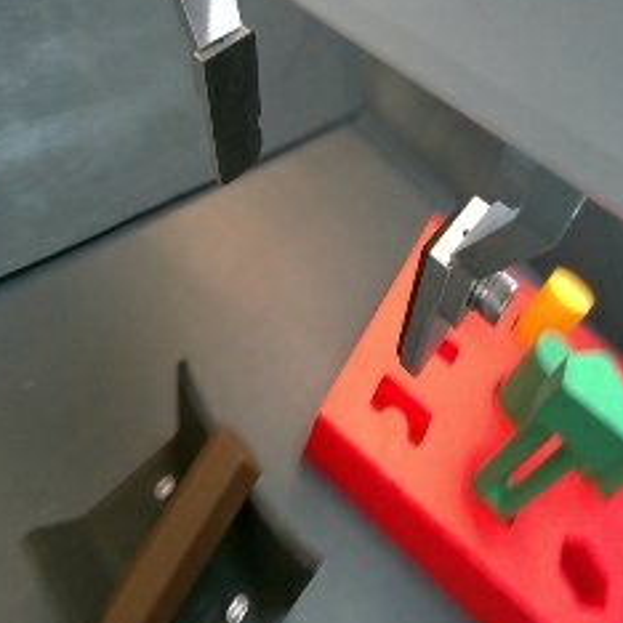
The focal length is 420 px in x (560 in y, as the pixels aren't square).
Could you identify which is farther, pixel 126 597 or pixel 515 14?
pixel 126 597

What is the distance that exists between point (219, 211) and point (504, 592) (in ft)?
1.14

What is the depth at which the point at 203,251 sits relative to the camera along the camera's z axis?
39.9 centimetres

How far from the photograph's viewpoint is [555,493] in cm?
30.3

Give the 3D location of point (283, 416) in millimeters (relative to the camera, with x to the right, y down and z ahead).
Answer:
(-23, 64, 334)

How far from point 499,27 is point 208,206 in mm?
391

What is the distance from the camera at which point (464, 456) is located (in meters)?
0.30

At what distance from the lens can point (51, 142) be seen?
344 millimetres

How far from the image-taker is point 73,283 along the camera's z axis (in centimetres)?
34.4

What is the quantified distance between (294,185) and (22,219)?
0.27m

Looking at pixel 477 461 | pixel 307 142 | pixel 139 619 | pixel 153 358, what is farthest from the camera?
pixel 307 142

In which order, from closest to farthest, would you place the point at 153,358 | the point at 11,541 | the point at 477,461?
the point at 11,541 < the point at 477,461 < the point at 153,358

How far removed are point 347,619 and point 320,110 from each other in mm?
446

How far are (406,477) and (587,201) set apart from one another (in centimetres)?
35.1

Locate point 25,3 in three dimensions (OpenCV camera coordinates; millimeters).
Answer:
(-234, -189, 333)

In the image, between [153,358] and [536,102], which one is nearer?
[536,102]

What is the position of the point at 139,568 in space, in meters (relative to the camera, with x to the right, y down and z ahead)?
(-0.090, 0.102, 0.213)

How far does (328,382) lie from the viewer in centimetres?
36.2

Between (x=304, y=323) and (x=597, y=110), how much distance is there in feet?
1.08

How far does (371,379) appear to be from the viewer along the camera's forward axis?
31.1 centimetres

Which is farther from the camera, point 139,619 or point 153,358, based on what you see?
point 153,358

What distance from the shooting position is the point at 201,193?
43.7 centimetres

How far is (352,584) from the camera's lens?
0.28 metres
